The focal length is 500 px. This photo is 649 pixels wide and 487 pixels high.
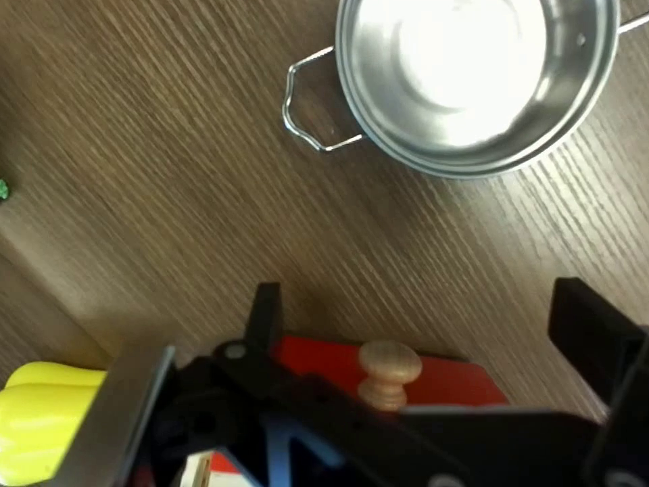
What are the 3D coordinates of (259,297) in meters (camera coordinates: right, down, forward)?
(-0.019, 0.015, 0.143)

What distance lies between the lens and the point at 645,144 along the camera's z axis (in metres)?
0.215

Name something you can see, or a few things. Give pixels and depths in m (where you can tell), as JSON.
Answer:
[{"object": "pot", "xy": [470, 80], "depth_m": 0.206}, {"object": "pepper", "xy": [40, 423], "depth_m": 0.208}, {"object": "wooden knob", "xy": [388, 366]}]

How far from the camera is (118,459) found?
7.9 cm

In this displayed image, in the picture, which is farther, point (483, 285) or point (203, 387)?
point (483, 285)

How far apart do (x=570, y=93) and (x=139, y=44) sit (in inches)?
6.80

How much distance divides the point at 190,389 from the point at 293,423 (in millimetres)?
33

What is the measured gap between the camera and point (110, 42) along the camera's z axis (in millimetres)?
202

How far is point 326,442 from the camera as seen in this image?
0.260 feet

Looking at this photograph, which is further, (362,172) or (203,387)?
(362,172)

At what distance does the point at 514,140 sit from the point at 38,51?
0.197 m

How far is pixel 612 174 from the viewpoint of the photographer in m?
0.218

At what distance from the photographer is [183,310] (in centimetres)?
23.4

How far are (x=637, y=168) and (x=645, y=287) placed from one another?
57 mm

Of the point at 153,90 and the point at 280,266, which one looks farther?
the point at 280,266

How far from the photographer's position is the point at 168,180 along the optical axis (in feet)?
0.712

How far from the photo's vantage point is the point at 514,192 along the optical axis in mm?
219

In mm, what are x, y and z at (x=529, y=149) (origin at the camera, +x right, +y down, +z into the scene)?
(82, -37, 197)
